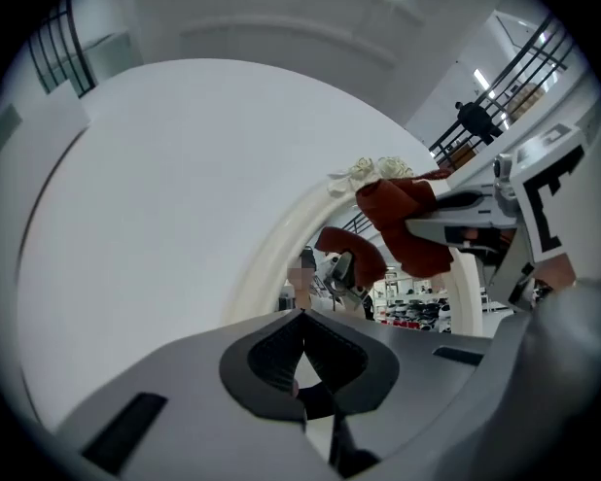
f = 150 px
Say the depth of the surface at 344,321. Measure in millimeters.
87 millimeters
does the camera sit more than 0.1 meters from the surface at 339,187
Yep
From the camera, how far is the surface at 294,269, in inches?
6.2 inches
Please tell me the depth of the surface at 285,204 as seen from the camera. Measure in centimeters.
17.5 centimeters
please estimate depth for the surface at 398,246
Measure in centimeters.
15.6 centimeters
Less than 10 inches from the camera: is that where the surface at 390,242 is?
Yep
